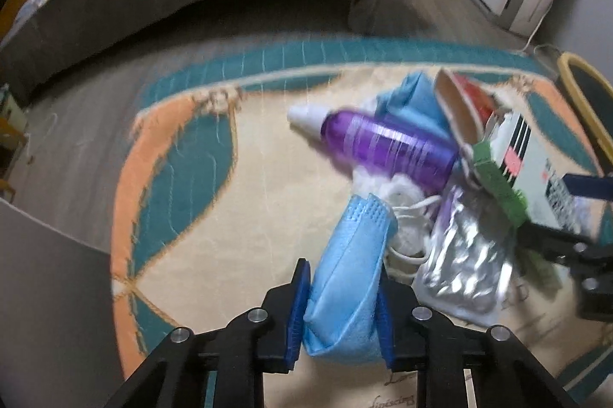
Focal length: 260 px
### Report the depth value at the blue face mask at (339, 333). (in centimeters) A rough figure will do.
8

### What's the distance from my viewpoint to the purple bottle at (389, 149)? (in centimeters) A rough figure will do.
16

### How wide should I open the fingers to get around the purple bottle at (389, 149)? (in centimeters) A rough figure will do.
3

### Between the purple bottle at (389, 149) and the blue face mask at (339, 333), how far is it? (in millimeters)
114

